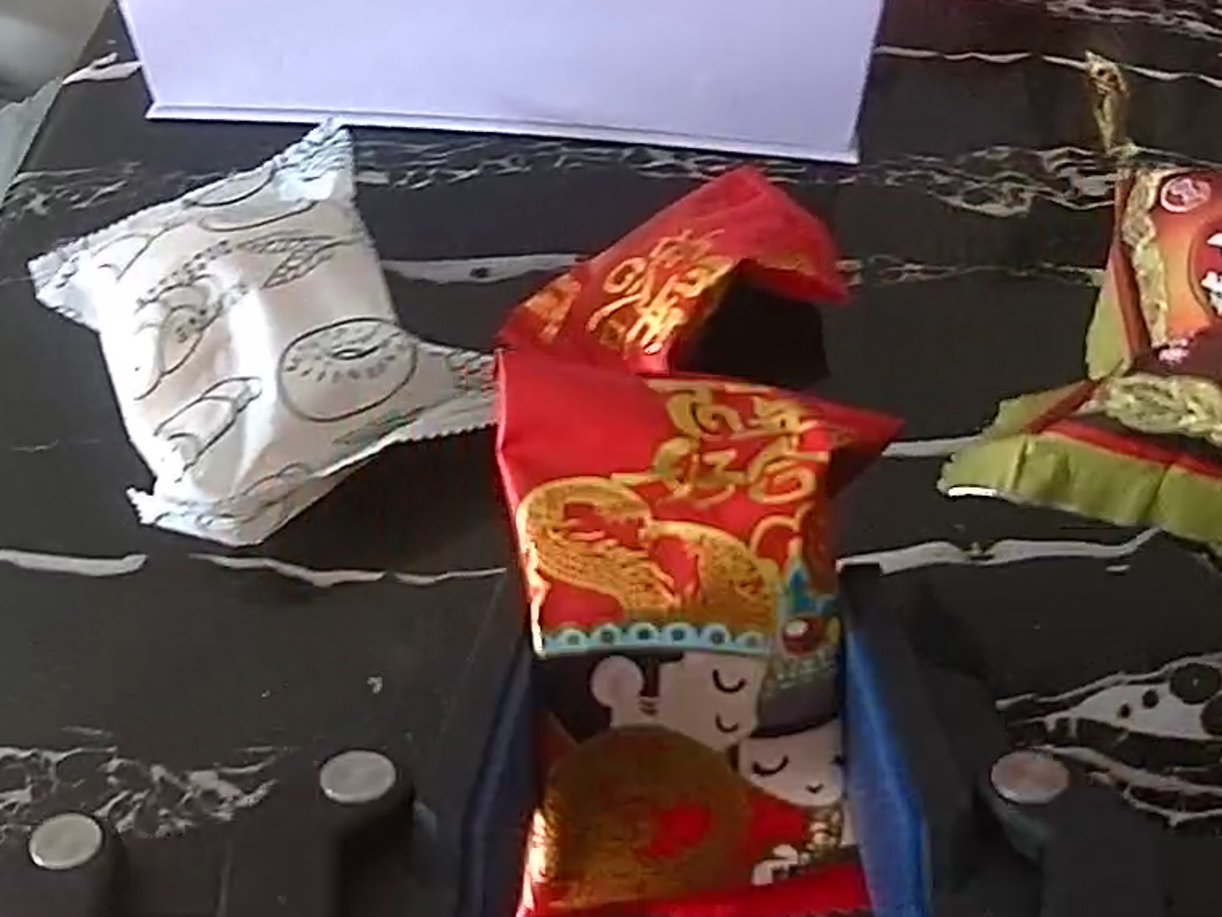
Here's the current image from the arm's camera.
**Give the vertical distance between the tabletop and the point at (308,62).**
Its height is 24 mm.

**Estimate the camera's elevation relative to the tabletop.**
It's 194 mm up.

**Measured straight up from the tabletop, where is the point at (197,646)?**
Its height is 0 mm.

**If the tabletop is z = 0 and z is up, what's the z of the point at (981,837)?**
It's 111 mm up.

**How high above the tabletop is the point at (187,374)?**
It's 37 mm up.

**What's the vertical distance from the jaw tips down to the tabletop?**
I'd estimate 69 mm.

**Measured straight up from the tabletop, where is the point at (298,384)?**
Its height is 37 mm.

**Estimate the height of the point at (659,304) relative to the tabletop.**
Its height is 25 mm.

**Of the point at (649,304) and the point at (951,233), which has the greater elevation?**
The point at (649,304) is higher.

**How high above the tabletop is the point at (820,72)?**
Its height is 32 mm.

